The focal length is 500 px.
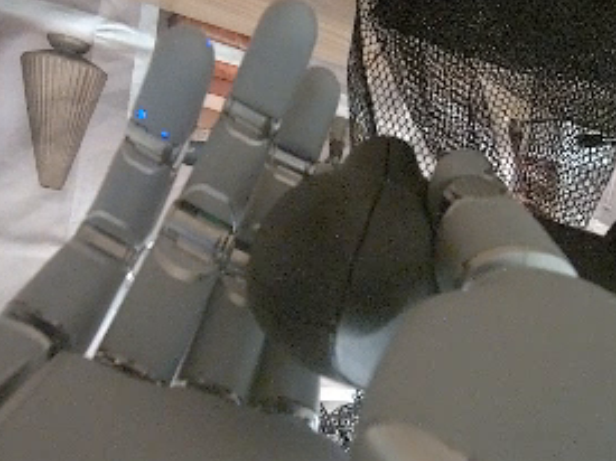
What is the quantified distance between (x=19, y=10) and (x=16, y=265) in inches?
8.73

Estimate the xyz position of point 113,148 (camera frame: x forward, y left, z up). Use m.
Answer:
(0.510, 0.205, 0.078)

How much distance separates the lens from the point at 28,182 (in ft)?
1.54

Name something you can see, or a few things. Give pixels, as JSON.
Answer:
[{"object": "controller", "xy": [343, 247]}]

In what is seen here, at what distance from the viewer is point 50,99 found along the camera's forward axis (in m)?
0.47

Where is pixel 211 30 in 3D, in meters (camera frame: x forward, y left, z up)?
(0.550, 0.107, 0.200)

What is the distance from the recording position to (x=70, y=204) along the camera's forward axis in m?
0.49

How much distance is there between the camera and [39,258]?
1.581ft

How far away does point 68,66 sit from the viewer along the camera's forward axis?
479 millimetres

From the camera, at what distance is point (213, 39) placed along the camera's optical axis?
555 millimetres

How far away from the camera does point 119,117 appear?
511mm

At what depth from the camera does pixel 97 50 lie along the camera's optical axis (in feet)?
1.62
